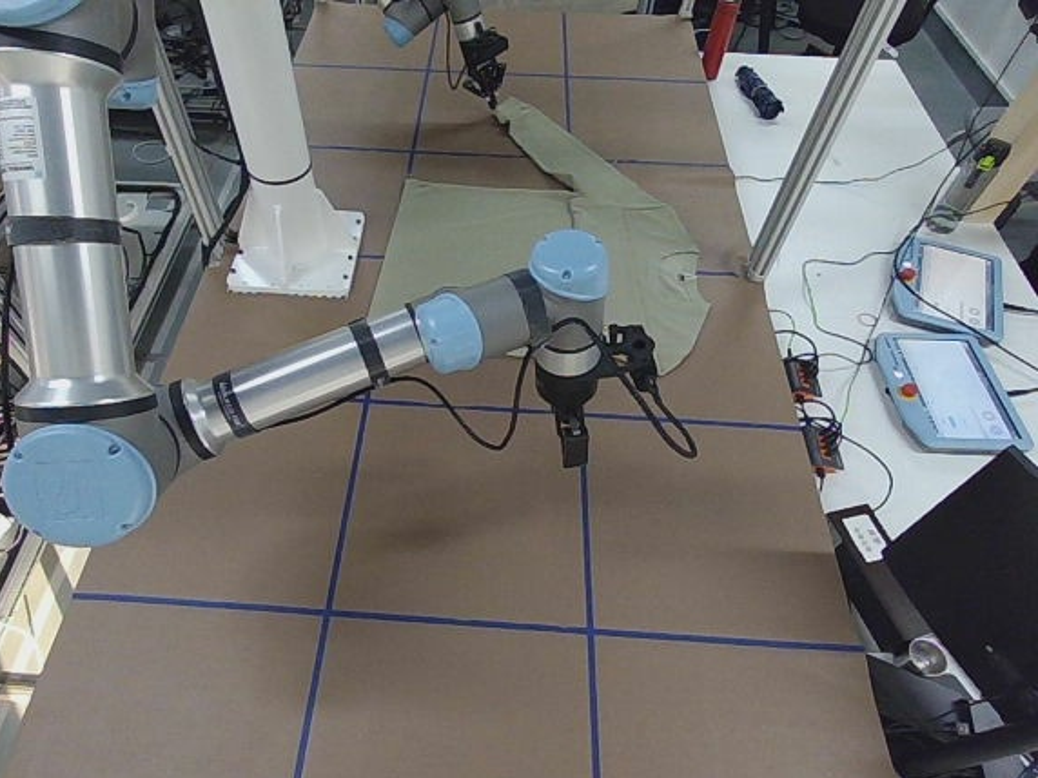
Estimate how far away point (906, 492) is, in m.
1.263
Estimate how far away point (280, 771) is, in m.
0.897
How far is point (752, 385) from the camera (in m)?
1.278
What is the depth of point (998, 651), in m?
0.865
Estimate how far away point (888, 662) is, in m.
1.054
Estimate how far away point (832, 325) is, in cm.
150.9
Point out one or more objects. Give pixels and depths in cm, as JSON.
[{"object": "red cylinder bottle", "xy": [721, 29], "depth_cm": 199.0}, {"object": "black laptop", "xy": [948, 610], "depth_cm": 92.2}, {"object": "dark folded umbrella", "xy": [768, 106], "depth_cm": 196.5}, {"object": "aluminium frame post", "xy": [833, 126], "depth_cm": 113.3}]
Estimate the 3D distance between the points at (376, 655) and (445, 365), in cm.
52.9
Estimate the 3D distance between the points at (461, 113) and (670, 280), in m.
0.788
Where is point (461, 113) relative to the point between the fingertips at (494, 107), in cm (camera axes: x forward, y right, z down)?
3.2, -8.6, 0.0
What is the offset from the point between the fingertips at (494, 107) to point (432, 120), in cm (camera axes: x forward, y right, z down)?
2.2, -16.5, 2.4
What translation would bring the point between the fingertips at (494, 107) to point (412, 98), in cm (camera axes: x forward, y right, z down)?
8.4, -22.2, -6.5
